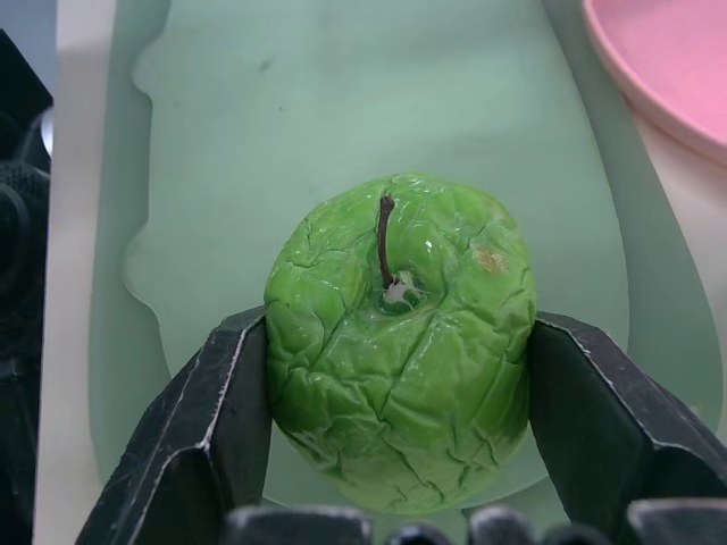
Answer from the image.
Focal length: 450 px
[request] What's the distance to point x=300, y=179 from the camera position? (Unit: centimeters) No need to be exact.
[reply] 17 centimeters
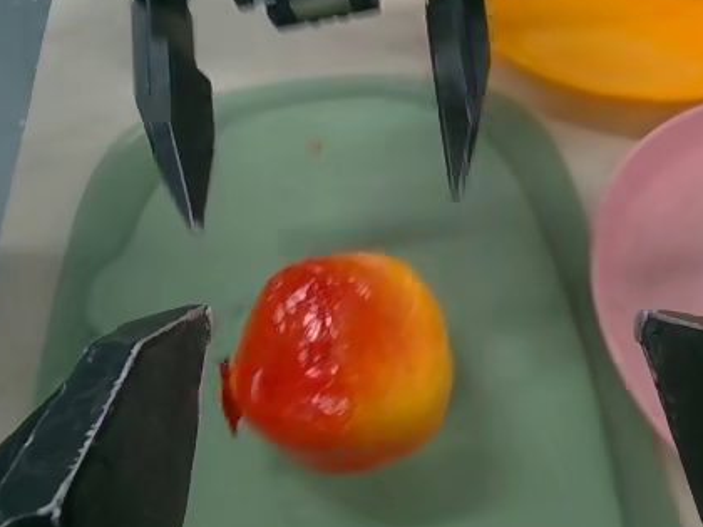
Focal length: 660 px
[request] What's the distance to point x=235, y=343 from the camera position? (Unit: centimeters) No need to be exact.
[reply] 25 centimeters
